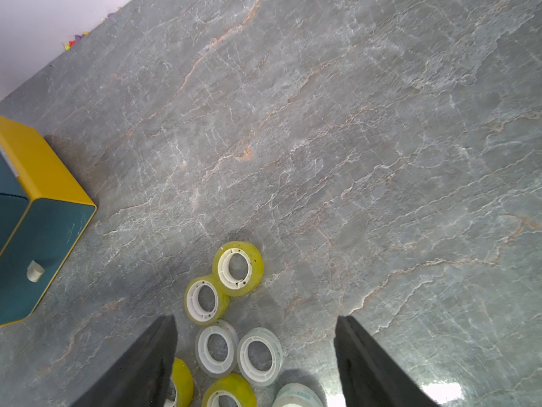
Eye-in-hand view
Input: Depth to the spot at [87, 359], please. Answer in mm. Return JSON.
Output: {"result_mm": 277}
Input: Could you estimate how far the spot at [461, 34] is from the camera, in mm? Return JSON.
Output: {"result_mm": 223}
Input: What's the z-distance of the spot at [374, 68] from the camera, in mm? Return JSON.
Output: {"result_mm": 238}
